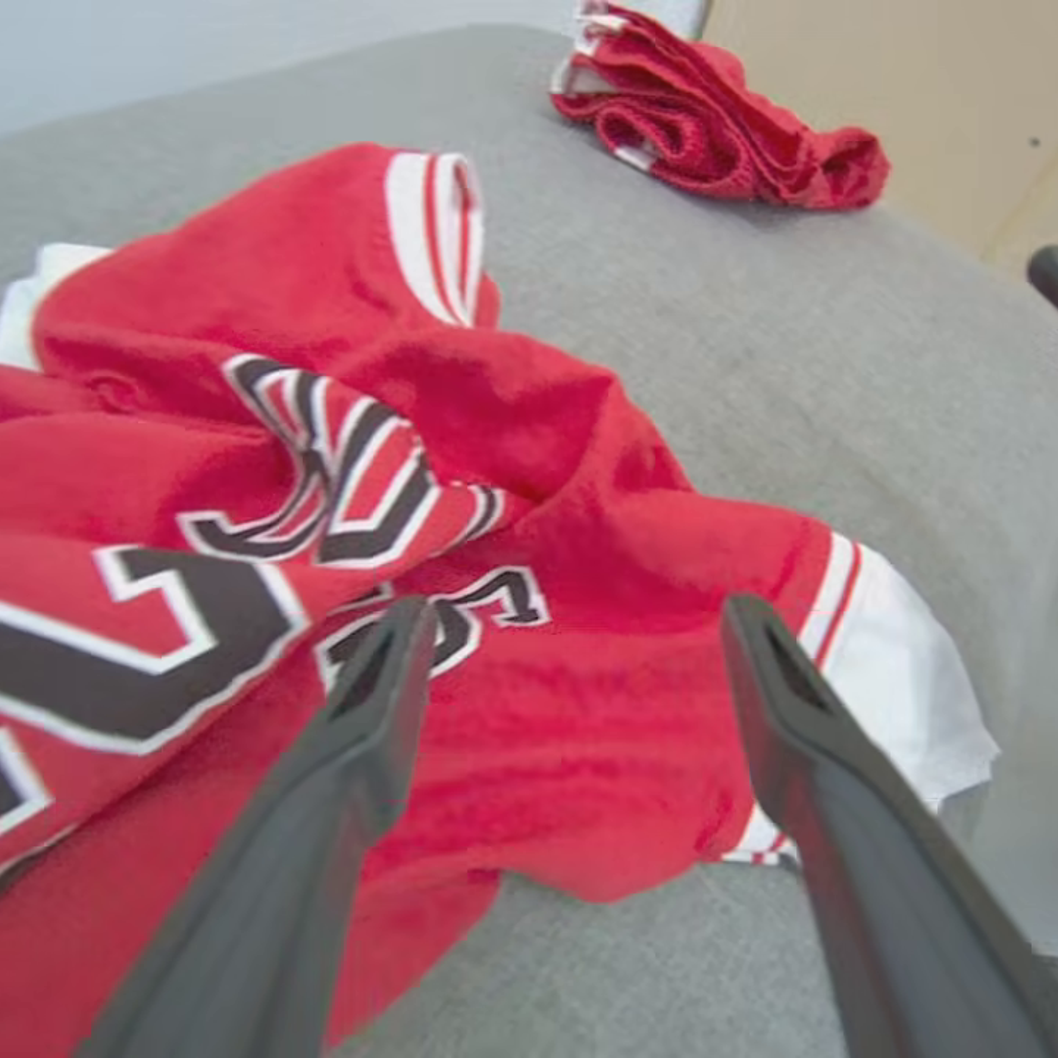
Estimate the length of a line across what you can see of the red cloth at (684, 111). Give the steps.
True span ≈ 19.3 cm
Edges: (567, 60), (877, 195)
Apparent span = √((877 − 567)² + (195 − 60)²) = 338 px
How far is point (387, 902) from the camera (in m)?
0.143
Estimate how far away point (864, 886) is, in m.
0.061
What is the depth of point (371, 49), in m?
0.454
